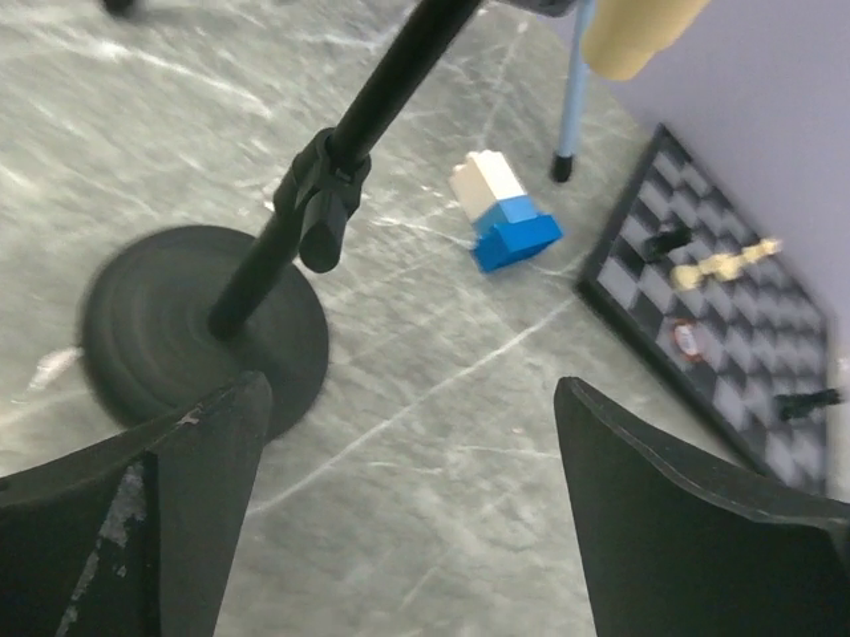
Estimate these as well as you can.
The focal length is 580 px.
Quick check: the pole at 401,60 or the stand at 202,308, which is closer to the claw? Return JSON.
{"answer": "pole"}
The blue-and-white block at 515,228 right of the gripper? Return JSON.
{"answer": true}
gripper pushed 0.2 metres where it points... still short of the tan microphone at 636,27? Return JSON.
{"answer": false}
